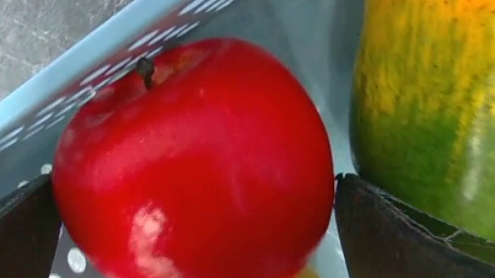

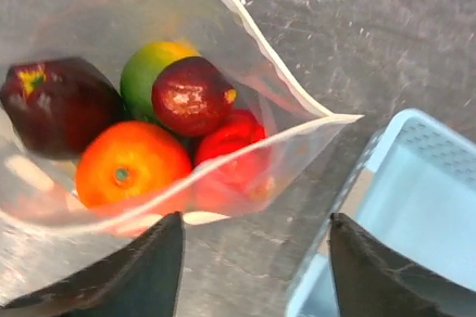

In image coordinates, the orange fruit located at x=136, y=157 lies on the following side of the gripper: left.
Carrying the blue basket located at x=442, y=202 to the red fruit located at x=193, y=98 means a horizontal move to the left in the frame.
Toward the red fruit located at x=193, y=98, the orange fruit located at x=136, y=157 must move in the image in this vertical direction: up.
